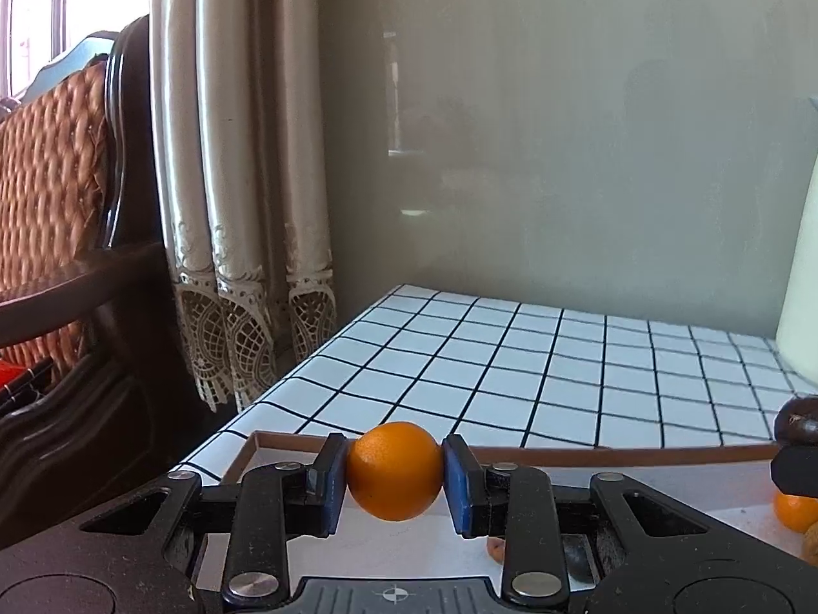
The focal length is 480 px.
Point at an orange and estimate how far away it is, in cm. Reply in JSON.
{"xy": [394, 471], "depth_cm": 13.0}
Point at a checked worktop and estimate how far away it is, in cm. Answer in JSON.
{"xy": [525, 373], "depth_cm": 37.9}
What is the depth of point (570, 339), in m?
0.43
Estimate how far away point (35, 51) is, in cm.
110.2
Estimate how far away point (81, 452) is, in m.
0.51
